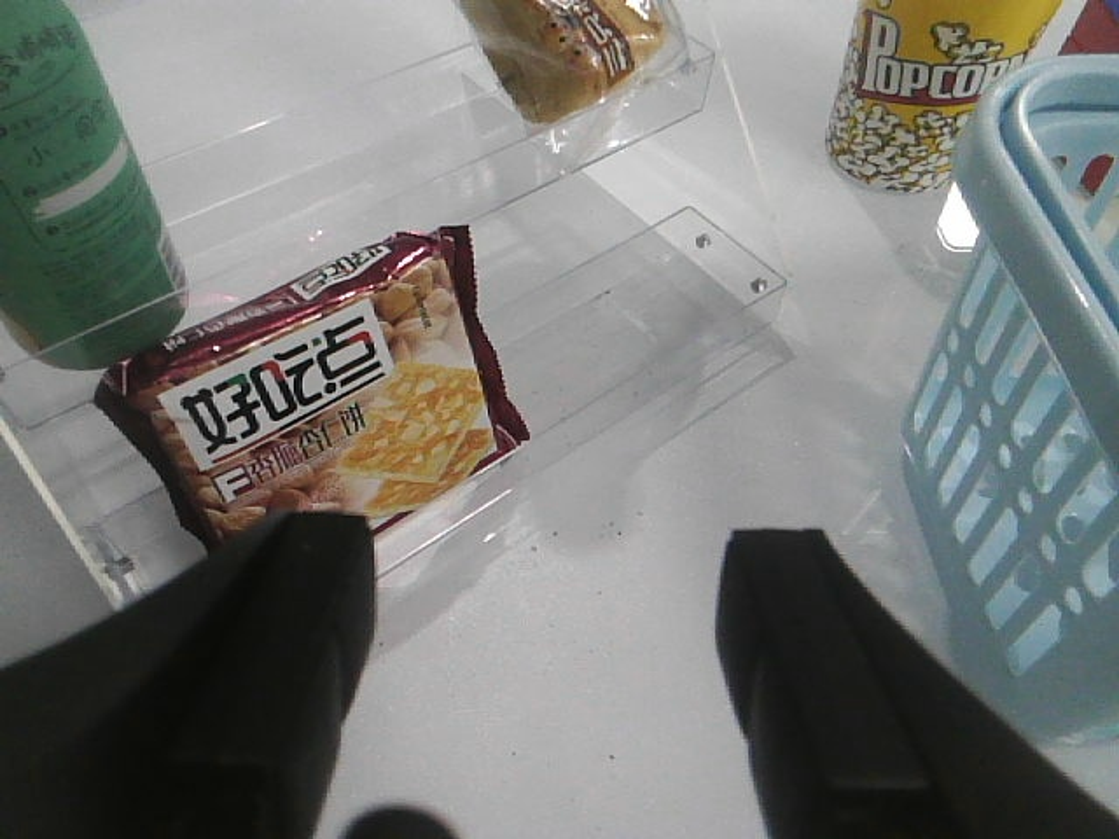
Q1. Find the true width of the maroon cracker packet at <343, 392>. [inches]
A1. 5.3 in or so.

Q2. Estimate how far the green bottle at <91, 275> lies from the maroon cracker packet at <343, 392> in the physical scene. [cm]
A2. It's about 9.2 cm.

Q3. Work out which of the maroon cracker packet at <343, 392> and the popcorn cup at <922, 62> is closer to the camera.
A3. That would be the maroon cracker packet.

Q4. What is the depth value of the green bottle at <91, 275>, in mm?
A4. I'd estimate 290 mm.

